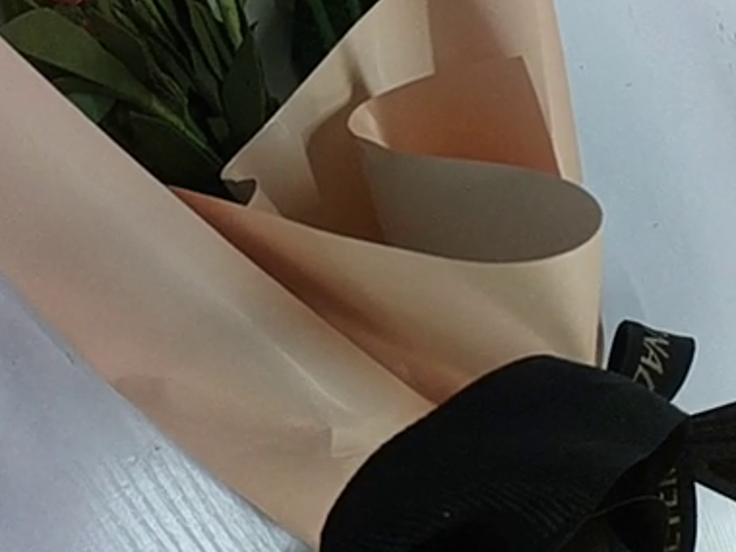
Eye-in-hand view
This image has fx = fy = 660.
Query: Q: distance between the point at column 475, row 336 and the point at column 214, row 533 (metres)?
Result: 0.107 metres.
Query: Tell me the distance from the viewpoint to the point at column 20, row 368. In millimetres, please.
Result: 158 millimetres.
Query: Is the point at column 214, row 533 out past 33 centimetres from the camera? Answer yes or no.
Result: No.
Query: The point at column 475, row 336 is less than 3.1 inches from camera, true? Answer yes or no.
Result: No.
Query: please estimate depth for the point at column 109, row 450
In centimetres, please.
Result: 16.8 centimetres.
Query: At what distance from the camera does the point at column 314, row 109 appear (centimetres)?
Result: 16.8 centimetres.
